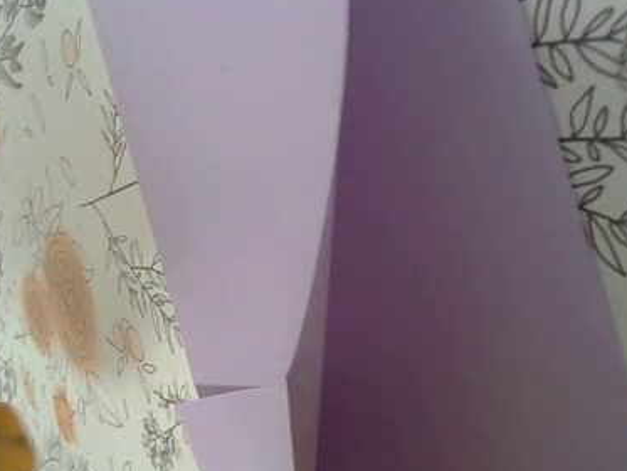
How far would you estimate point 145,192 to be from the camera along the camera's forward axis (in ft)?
0.494

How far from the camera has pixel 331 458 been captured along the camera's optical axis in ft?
0.351

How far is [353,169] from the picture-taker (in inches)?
3.72

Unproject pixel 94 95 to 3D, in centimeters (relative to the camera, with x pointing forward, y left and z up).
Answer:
(16.4, 5.4, 3.4)

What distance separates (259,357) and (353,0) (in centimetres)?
6.7

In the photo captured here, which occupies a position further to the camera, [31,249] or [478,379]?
[31,249]

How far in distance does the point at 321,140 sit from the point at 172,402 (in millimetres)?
89

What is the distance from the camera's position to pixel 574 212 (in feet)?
0.230

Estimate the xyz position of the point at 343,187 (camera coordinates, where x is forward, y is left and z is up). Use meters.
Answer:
(0.096, -0.004, 0.007)

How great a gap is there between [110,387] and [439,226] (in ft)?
0.463

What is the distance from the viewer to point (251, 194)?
0.118 meters

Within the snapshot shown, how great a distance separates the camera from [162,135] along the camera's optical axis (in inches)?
5.52

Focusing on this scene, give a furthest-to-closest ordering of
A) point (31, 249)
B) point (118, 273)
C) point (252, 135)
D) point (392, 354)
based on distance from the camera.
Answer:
point (31, 249) → point (118, 273) → point (252, 135) → point (392, 354)

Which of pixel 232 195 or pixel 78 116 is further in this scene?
pixel 78 116

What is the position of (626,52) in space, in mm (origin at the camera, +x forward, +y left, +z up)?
(64, -30, 17)

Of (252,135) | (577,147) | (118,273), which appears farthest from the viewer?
(118,273)

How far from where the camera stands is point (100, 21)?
6.05 inches

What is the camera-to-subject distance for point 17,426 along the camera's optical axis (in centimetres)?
13.0

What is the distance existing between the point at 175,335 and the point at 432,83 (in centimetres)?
9.3

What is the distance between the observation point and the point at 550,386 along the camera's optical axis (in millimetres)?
75

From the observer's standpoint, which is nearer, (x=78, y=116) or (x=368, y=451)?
(x=368, y=451)

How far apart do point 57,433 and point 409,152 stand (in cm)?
21.6

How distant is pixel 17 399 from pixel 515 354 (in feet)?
0.899
